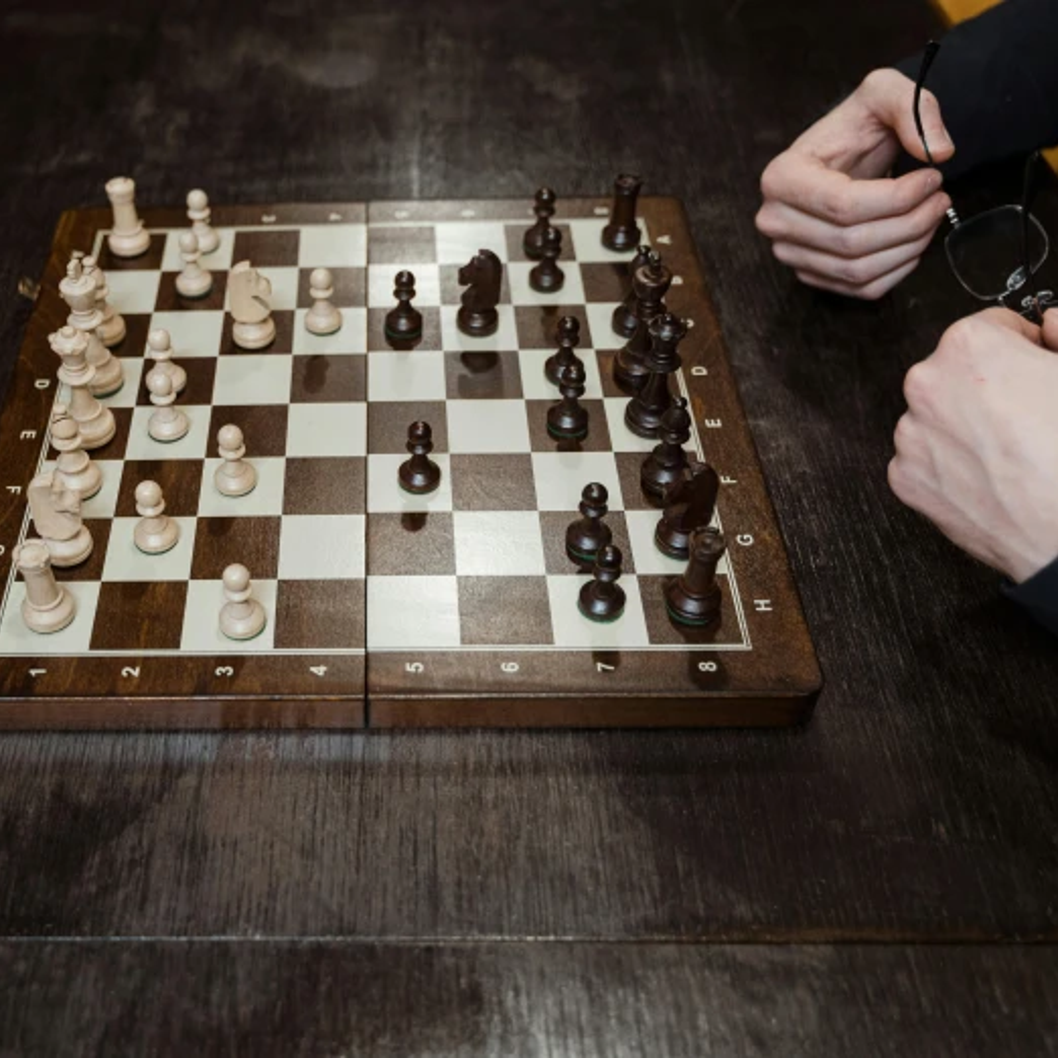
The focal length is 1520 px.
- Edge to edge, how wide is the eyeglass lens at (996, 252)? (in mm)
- 46 mm
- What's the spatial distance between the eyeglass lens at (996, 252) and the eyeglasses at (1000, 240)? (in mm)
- 6 mm
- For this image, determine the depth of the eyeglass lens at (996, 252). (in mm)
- 717 mm
